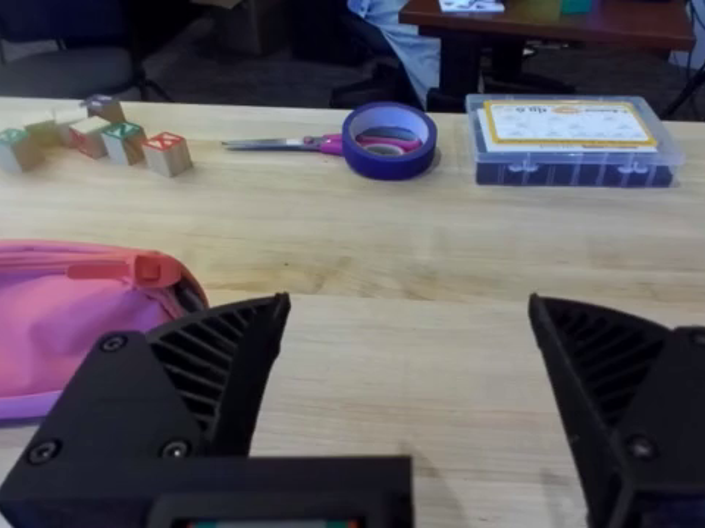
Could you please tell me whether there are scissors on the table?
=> Yes, there are.
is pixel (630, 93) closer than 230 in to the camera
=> Yes
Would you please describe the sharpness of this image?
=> Slightly soft and blurry
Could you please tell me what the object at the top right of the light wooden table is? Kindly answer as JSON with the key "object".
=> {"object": "clear plastic case with a white and yellow label"}
